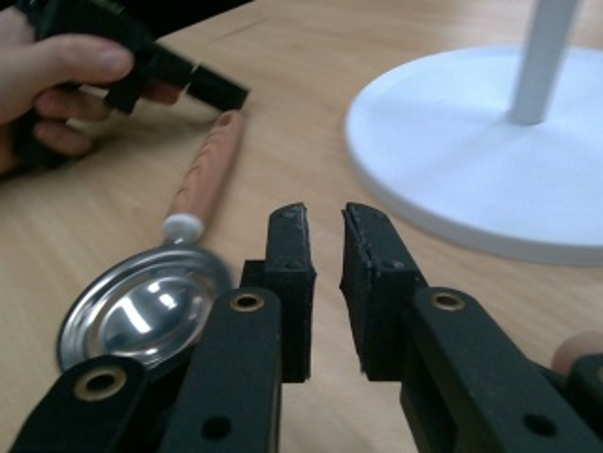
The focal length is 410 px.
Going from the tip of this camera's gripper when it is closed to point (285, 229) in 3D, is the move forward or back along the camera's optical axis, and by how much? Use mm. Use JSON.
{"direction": "back", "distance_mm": 21}

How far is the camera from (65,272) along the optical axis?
0.205 metres

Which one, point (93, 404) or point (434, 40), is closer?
point (93, 404)

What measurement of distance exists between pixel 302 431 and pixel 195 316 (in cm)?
6.1

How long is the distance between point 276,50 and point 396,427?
353 mm

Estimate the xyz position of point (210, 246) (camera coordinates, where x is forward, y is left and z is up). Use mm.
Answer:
(206, 46, -10)

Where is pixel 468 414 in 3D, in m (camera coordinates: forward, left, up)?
(0.052, -0.021, -0.024)

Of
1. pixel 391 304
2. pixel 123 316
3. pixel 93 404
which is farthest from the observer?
pixel 123 316

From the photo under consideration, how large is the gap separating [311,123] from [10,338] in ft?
0.681

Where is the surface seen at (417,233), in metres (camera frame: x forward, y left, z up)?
(0.195, -0.055, -0.003)

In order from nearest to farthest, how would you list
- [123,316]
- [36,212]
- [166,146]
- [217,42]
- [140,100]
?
1. [123,316]
2. [36,212]
3. [166,146]
4. [140,100]
5. [217,42]

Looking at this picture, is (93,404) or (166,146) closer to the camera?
(93,404)

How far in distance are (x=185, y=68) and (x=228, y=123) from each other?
42 millimetres

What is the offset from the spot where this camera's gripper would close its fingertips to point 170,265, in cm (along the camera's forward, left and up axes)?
(6.6, 6.6, -1.0)

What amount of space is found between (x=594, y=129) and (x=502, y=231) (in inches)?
4.04

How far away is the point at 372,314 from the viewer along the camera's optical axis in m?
0.078

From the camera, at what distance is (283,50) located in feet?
1.276

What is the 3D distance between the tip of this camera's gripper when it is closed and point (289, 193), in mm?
120

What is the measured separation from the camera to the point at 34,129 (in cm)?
24.9

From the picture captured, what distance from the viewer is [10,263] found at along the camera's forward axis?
0.215 m

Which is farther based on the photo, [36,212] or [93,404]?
[36,212]

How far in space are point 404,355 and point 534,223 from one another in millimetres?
129

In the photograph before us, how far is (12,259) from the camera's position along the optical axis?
217 millimetres

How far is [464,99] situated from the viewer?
0.261m

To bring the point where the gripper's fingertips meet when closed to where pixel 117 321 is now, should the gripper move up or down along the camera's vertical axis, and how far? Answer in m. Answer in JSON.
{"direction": "down", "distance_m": 0.032}

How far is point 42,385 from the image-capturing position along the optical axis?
160 millimetres

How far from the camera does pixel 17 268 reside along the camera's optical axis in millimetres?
211
